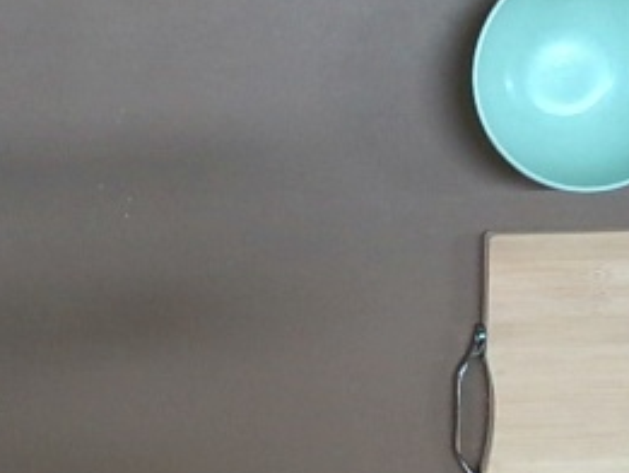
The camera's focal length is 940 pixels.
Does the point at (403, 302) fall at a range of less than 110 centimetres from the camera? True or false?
true
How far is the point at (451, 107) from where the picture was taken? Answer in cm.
57.4
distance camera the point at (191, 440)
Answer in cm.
61.2
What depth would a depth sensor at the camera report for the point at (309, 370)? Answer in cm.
60.4
